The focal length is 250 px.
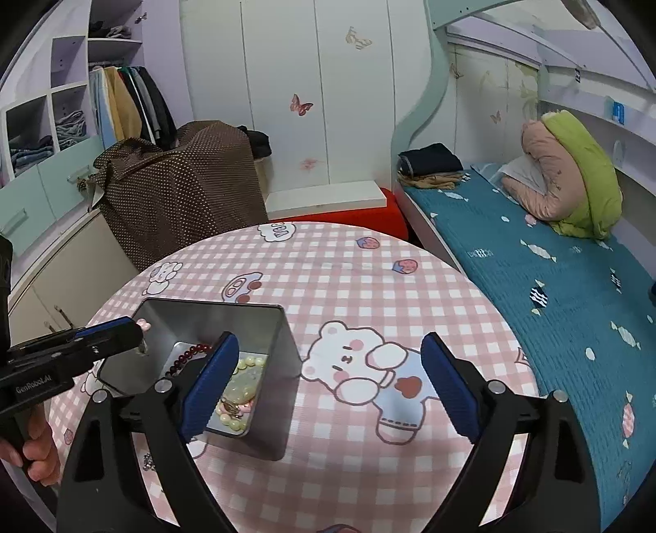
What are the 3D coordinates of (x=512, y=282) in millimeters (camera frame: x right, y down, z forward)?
(552, 46, 612)

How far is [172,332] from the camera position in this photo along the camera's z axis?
21.4 centimetres

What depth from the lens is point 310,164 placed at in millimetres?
1368

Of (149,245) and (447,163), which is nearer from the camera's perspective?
(149,245)

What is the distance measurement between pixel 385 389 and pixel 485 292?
585mm

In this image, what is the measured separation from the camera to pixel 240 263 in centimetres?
33.4

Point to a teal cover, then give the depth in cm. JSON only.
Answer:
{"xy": [534, 288], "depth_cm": 57.4}

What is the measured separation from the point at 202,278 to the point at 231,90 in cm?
127.8

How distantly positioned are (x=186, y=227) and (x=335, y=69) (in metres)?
1.086

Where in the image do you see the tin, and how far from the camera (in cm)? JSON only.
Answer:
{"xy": [283, 348], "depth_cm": 15.8}

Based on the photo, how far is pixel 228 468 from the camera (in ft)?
0.425

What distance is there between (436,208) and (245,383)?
1039mm

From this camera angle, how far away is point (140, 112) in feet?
2.566

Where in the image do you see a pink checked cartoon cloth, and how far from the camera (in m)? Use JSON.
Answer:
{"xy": [370, 288], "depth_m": 0.269}

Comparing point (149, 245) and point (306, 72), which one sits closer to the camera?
point (149, 245)

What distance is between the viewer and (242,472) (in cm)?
12.8

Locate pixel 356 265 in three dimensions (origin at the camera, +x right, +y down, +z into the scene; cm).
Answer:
(3.4, -0.2, 30.2)

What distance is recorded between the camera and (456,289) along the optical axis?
0.817 ft

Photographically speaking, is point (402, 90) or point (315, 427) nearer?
point (315, 427)

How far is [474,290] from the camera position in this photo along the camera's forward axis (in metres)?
0.242
